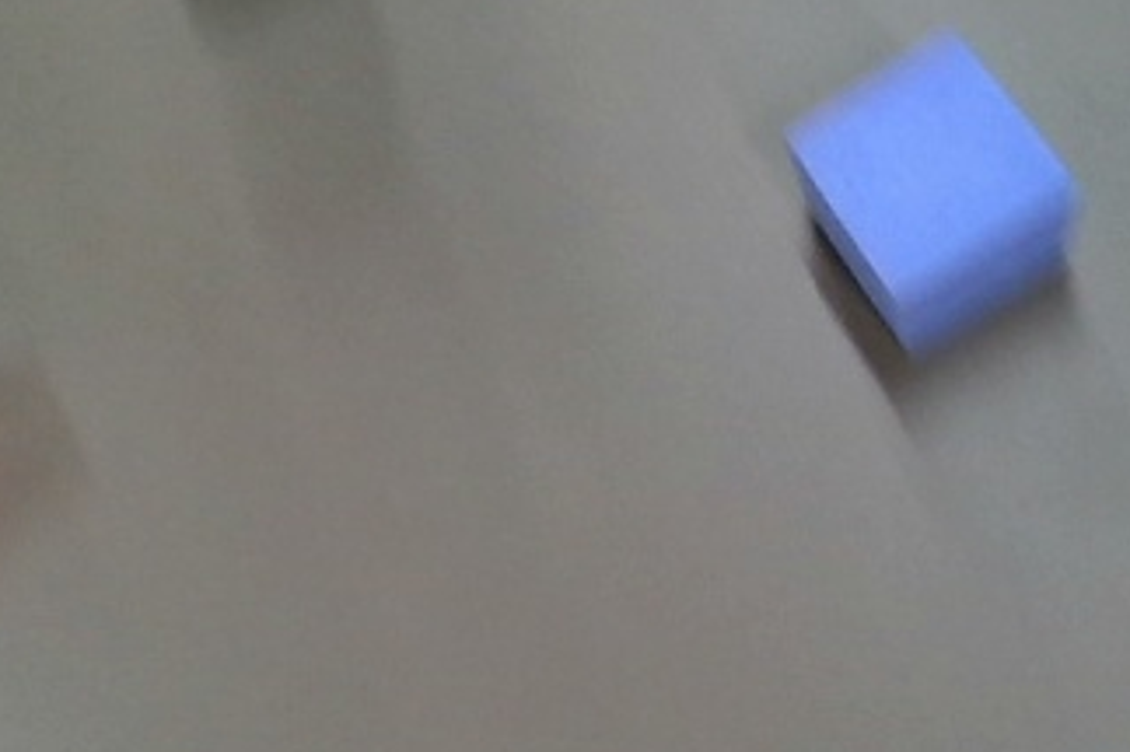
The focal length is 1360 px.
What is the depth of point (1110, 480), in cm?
41.8
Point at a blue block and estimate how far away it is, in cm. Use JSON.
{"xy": [942, 197], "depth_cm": 39.5}
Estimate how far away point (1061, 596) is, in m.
0.41
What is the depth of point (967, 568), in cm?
42.4
